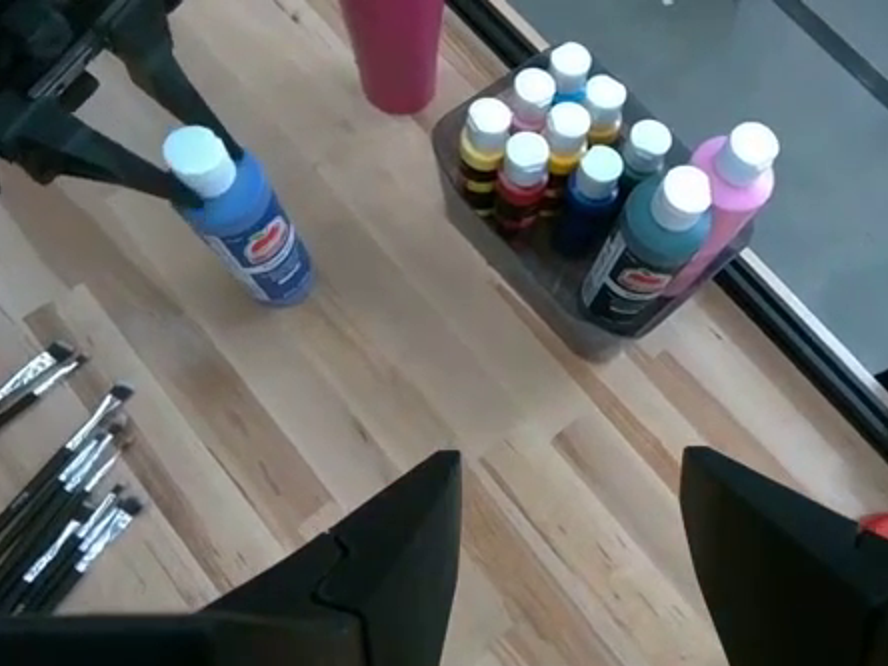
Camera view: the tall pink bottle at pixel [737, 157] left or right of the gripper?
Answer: Going by the photo, right.
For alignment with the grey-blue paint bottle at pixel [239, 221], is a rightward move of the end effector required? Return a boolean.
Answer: false
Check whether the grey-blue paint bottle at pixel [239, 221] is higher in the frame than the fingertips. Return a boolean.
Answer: True.
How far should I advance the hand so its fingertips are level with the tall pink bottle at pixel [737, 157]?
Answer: Something like 26.8 cm.
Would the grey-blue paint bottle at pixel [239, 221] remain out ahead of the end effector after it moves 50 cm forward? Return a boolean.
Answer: false
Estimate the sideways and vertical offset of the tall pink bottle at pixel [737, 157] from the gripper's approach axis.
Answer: You'd move 10.4 cm right and 3.8 cm up.
